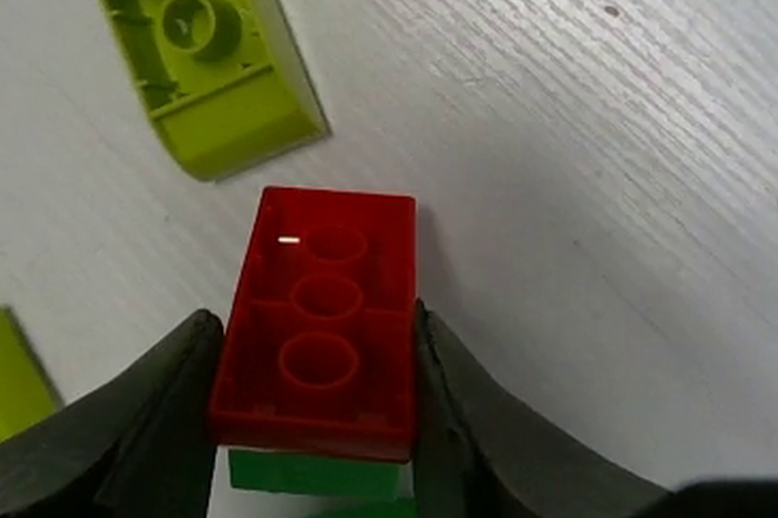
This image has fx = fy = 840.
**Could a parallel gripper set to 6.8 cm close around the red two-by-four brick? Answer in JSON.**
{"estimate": true}

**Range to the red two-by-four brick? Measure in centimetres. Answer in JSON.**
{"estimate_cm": 13.2}

